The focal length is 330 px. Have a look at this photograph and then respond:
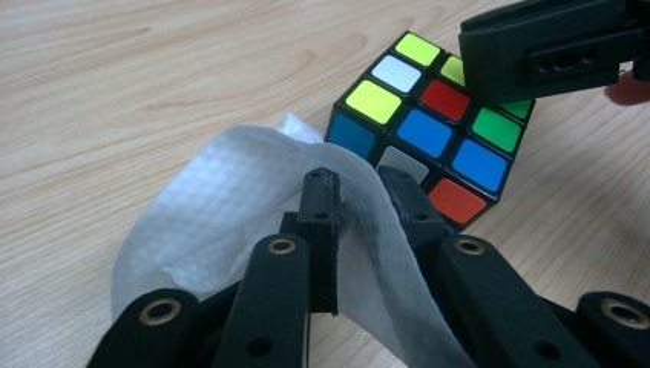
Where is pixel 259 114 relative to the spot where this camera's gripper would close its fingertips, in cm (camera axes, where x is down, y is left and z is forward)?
(-4.3, 4.3, 5.5)

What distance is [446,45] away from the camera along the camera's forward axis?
0.230m

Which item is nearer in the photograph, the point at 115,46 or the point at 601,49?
the point at 601,49

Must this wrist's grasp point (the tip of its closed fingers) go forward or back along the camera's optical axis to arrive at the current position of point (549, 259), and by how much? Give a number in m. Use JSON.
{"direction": "forward", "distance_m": 0.037}

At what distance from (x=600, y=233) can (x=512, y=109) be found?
0.102 meters

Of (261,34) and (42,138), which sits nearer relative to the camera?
(42,138)

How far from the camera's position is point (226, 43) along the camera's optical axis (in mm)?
193

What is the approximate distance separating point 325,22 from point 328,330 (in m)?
0.190

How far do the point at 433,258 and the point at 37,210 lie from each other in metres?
0.143

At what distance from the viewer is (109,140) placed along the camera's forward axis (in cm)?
14.6

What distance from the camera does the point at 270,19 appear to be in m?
0.213

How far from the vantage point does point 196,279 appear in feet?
0.339

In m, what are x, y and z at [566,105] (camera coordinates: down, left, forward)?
(-0.052, -0.158, 0.217)

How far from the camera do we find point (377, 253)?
0.081 m

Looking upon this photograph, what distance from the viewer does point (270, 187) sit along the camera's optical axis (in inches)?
4.19

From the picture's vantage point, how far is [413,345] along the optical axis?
0.229 ft

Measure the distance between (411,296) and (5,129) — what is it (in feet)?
0.579

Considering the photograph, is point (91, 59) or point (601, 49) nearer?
point (601, 49)

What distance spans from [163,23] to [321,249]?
18.6cm

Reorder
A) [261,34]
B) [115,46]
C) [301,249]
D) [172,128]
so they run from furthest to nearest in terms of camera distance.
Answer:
[261,34]
[115,46]
[172,128]
[301,249]

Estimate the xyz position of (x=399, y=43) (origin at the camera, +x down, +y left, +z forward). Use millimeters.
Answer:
(-53, -28, 124)

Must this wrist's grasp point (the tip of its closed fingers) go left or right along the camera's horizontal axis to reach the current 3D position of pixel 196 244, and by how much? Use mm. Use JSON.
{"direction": "left", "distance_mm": 50}

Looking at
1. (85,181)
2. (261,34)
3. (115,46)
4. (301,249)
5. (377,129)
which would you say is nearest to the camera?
(301,249)

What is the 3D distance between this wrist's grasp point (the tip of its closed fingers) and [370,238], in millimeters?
30

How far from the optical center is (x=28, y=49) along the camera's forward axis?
0.546 ft

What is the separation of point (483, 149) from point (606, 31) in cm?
4.2

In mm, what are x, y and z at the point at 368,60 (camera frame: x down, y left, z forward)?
(-77, -27, 207)
